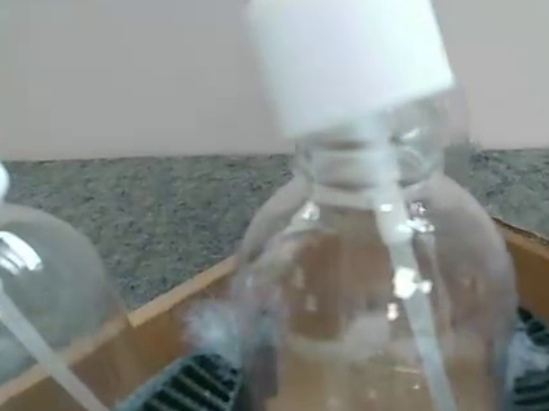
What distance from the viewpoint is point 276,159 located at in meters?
0.320

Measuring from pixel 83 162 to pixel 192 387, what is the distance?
281 mm

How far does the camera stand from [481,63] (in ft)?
0.853

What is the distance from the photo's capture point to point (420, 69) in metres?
0.078

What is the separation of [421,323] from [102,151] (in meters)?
0.291

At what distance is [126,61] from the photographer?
1.018 ft

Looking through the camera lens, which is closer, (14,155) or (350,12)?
(350,12)

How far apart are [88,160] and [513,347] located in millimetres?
305

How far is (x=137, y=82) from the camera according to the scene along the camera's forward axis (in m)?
0.316

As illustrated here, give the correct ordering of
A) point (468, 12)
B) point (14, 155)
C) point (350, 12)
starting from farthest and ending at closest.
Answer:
point (14, 155), point (468, 12), point (350, 12)

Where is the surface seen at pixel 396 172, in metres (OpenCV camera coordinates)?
(0.018, -0.005, 0.085)

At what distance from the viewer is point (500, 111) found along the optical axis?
27.0 cm

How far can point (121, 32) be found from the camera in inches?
11.88

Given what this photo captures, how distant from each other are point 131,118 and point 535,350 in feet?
0.893

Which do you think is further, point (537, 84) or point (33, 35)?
point (33, 35)

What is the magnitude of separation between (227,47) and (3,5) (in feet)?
0.395

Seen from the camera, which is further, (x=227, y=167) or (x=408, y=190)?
(x=227, y=167)

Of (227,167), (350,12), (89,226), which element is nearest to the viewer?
(350,12)

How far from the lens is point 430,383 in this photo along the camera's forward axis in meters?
0.091

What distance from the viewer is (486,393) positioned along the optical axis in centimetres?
9.3

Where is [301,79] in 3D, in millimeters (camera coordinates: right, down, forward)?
(4, -17, 79)

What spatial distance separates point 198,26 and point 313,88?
0.225 metres

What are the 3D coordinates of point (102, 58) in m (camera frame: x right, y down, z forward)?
(-0.089, -0.076, 0.313)
